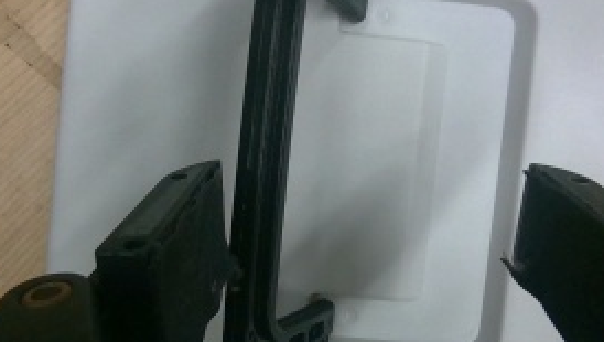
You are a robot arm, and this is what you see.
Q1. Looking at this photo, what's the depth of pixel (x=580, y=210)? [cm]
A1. From the viewpoint of this photo, pixel (x=580, y=210) is 7.9 cm away.

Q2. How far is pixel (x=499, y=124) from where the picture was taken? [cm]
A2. Measured from the camera, pixel (x=499, y=124) is 15.0 cm away.

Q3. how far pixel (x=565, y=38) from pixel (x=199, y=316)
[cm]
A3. Pixel (x=565, y=38) and pixel (x=199, y=316) sit about 13.7 cm from each other.

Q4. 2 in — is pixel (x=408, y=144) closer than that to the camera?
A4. No

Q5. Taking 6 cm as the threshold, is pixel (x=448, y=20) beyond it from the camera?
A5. Yes

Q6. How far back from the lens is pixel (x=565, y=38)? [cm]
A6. The distance from the camera to pixel (x=565, y=38) is 14.7 cm.

